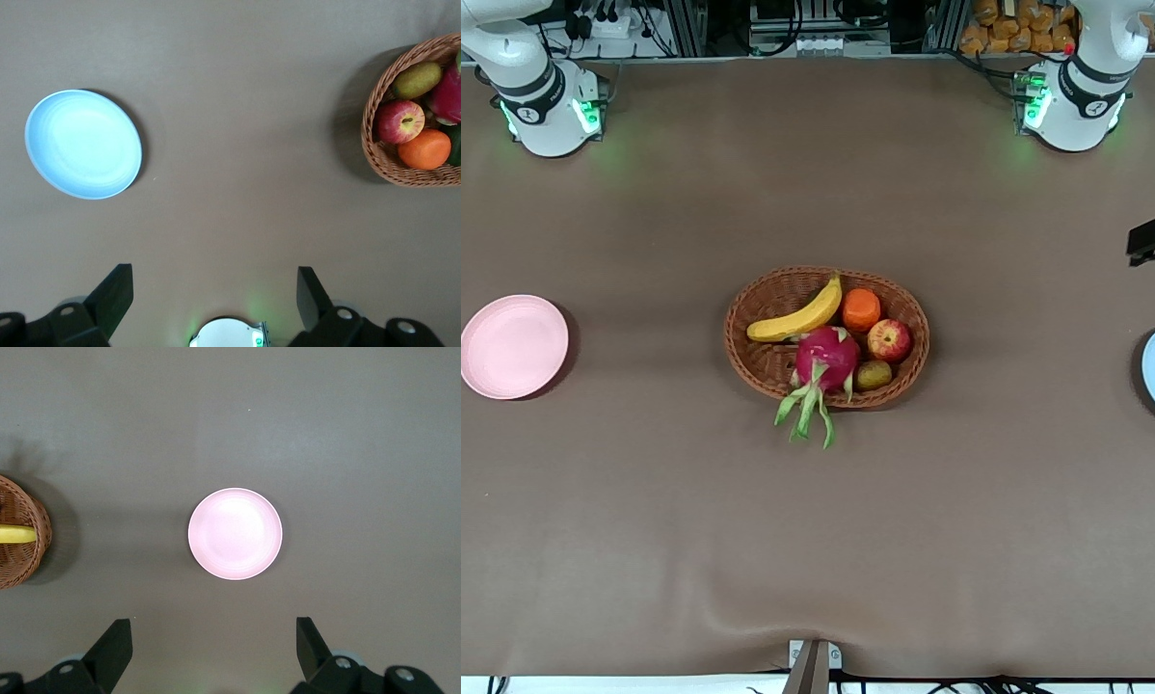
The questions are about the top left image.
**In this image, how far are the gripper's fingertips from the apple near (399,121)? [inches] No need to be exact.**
The distance from the fingertips to the apple near (399,121) is 16 in.

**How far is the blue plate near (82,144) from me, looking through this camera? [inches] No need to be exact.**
From where the picture was taken, the blue plate near (82,144) is about 20 in away.

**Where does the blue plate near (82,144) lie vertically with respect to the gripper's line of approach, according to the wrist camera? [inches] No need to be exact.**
Viewed through the wrist-mounted camera, the blue plate near (82,144) is displaced vertically from the gripper's boresight by 4 in up.

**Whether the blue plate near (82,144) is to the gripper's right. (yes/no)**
no

